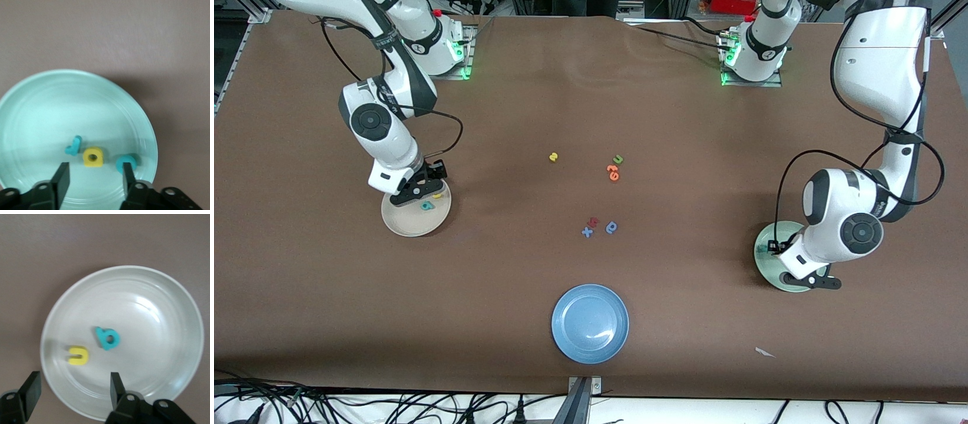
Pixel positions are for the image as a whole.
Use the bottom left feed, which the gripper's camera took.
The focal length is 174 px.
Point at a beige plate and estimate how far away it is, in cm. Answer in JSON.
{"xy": [158, 344], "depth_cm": 23.0}
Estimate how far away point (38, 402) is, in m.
0.24
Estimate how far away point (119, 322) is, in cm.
21.9
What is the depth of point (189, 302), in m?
0.20
